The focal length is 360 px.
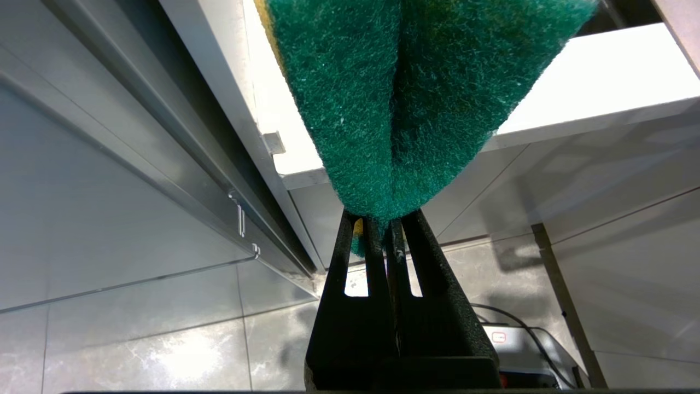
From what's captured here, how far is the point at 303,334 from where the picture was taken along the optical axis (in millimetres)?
1080

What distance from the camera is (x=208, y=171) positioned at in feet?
0.98

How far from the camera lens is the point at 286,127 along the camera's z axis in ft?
1.25

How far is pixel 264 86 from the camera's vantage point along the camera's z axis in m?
0.39

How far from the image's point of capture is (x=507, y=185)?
2.276ft

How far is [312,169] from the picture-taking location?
376 mm

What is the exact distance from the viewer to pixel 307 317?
1.10 m
